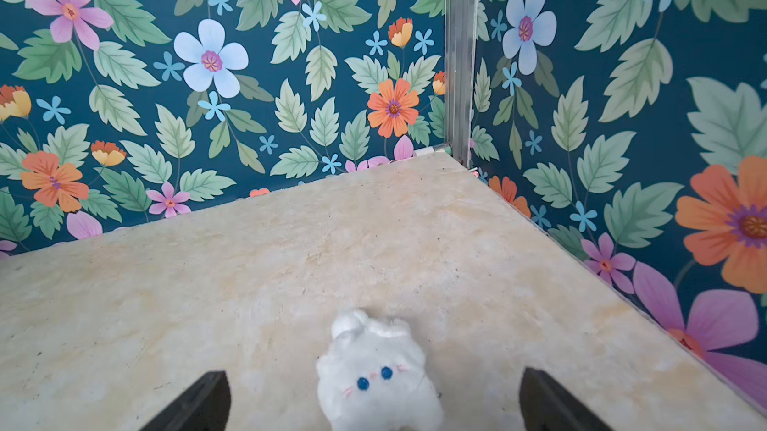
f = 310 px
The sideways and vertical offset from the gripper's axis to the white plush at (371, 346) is 0.8 centimetres to the right and 7.0 centimetres down.
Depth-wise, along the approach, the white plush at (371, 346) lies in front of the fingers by 7.9 centimetres.
